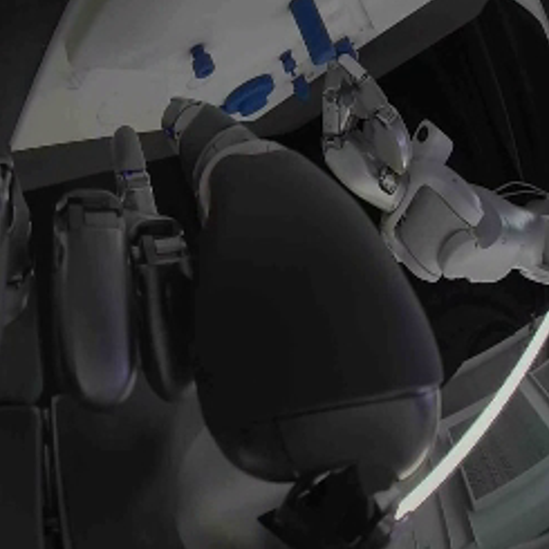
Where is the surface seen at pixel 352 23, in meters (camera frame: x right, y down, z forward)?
(0.092, -0.200, 0.263)

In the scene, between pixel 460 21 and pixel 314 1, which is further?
pixel 460 21

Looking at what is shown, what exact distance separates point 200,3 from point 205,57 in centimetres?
3.6

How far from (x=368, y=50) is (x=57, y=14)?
17.86 inches

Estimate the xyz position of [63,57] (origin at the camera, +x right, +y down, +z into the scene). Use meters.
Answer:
(-0.107, -0.087, 0.109)

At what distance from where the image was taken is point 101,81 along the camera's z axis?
5.90 inches

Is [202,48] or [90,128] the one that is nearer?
[202,48]

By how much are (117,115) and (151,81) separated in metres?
0.043

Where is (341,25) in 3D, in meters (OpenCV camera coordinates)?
(0.076, -0.189, 0.252)

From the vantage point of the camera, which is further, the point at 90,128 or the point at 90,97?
the point at 90,128

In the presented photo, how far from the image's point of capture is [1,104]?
11.4 cm

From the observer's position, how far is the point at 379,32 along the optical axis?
33.4 cm

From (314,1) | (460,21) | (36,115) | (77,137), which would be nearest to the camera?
(36,115)

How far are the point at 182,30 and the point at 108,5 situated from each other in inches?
2.00

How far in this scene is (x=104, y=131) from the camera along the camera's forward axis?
0.216 meters

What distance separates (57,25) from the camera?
0.095 meters

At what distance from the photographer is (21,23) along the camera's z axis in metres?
0.079

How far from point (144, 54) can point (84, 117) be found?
89 mm

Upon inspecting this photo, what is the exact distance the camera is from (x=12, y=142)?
150 mm

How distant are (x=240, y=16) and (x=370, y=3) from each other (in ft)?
0.539

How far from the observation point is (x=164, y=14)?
0.108m

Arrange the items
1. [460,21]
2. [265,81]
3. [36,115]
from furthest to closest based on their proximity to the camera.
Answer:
[460,21], [265,81], [36,115]

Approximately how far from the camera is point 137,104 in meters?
0.206
